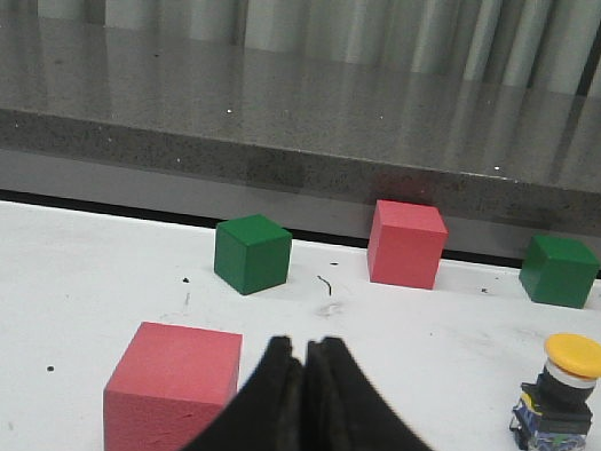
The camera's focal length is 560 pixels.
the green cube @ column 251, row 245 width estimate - 63mm.
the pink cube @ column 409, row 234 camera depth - 501mm.
